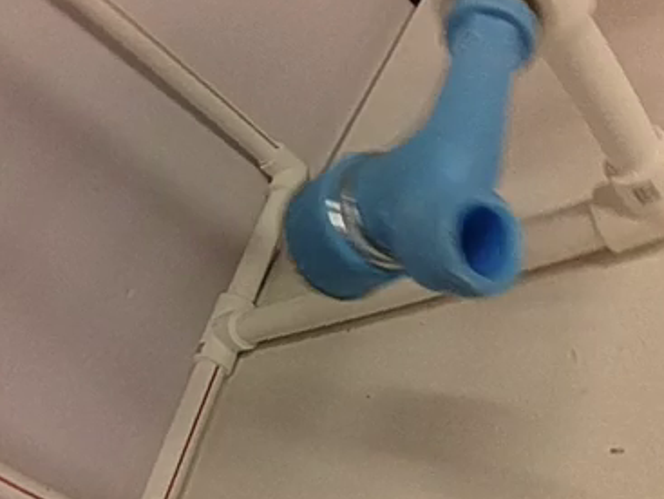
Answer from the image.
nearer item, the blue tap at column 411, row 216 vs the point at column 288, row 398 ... the blue tap at column 411, row 216
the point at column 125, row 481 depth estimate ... 51.2 cm
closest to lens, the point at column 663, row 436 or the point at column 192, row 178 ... the point at column 663, row 436
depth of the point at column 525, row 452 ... 25.7 cm
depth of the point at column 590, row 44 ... 20.1 cm
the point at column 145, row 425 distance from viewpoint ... 52.7 cm
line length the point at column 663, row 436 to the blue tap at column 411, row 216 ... 16.6 cm
